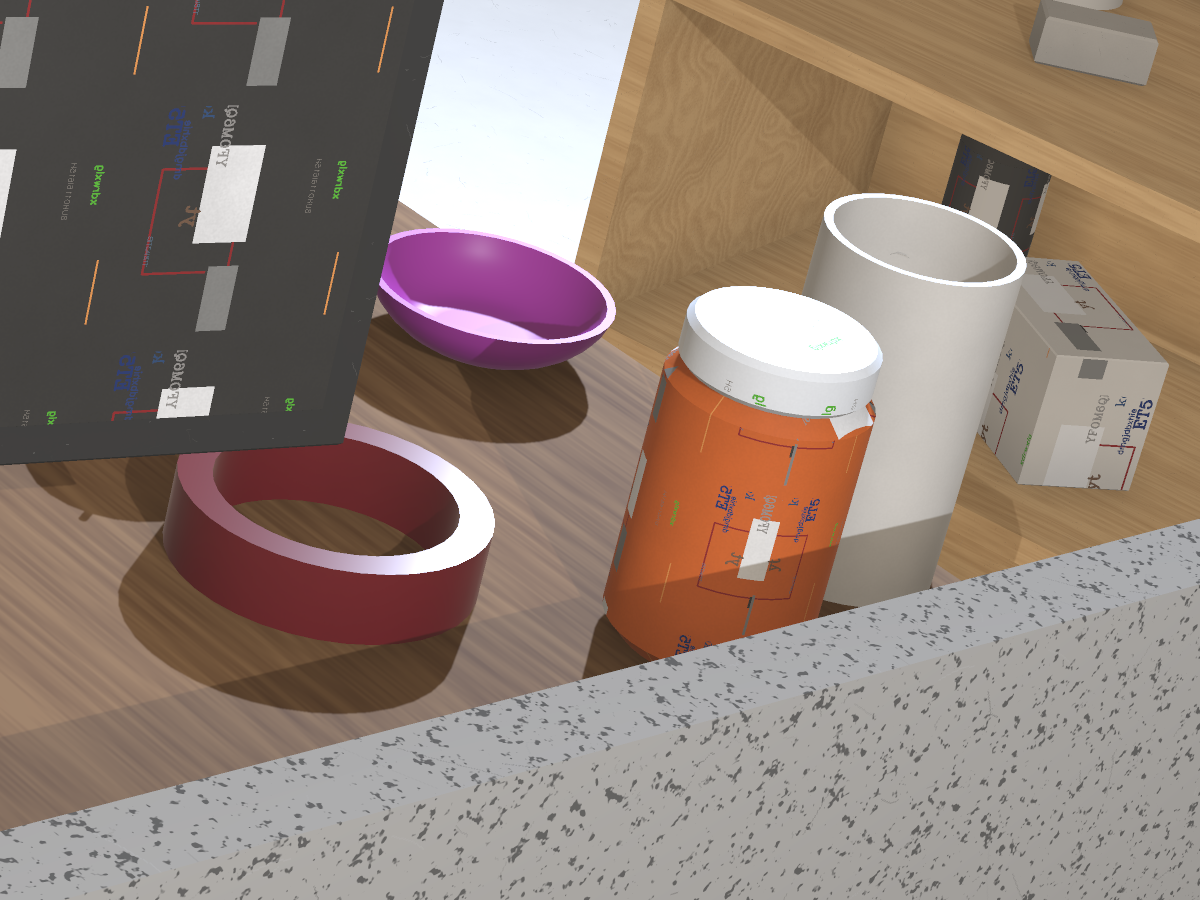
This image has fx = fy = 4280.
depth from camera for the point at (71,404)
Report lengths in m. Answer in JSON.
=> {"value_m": 1.08}
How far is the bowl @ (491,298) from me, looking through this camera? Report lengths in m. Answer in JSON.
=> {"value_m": 1.49}
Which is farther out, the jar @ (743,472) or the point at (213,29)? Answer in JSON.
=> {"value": "jar @ (743,472)"}
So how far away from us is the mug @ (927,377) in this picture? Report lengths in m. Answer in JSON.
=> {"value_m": 1.32}
